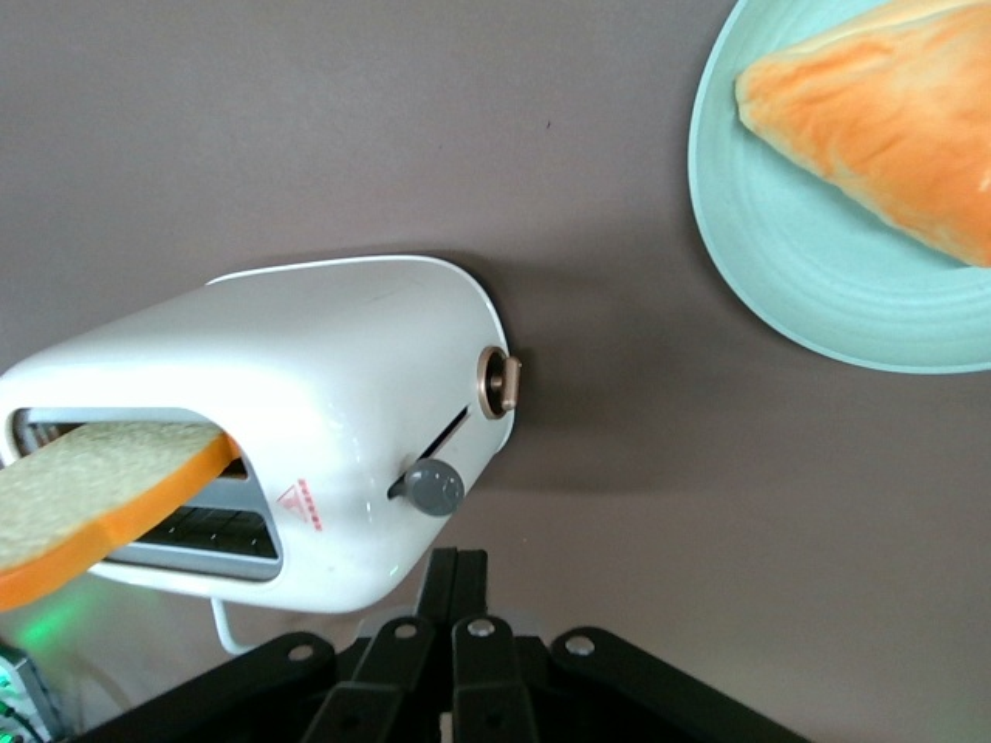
**Of right or left, which half of the picture contains the part of the pale green plate at (774, 279)?
A. right B. left**
A

**Suppose a half-photo thumbnail must exclude the part of the pale green plate at (774, 279). Which half, right or left, should it show?
A. left B. right**
A

